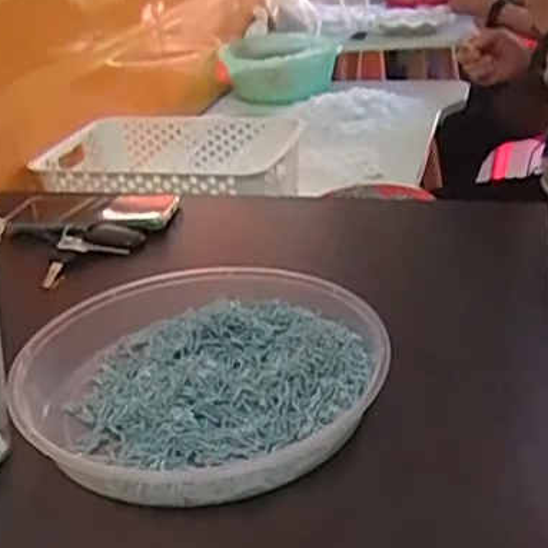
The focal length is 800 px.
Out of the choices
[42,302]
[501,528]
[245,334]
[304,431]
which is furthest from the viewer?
[42,302]

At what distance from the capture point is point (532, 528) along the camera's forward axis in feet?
1.302

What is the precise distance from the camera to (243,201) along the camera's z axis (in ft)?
2.714

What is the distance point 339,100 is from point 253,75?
18.1cm

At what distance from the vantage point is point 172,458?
467mm

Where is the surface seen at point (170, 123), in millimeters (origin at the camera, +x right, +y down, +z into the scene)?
(-142, -207, 1121)

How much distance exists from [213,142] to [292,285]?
1.852 feet

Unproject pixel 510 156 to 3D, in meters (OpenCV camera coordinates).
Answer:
(0.626, -0.311, 2.113)

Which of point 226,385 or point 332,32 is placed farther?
point 332,32

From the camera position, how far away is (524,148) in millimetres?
2010

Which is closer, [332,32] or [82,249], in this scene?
[82,249]

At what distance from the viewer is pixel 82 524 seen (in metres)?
0.438

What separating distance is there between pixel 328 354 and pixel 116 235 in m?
0.322

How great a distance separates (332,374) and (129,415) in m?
0.130

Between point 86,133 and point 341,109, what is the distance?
0.500 meters

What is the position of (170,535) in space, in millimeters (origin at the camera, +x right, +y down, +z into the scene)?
(-55, 140, 425)

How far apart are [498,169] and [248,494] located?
193.8 cm

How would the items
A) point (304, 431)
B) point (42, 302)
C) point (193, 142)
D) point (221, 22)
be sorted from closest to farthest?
point (304, 431), point (42, 302), point (193, 142), point (221, 22)

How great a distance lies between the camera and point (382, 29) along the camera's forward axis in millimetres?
1821

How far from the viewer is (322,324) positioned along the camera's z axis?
0.555 m

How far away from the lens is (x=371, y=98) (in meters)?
1.500

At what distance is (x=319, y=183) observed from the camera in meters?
1.153

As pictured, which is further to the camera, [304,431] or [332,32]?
[332,32]
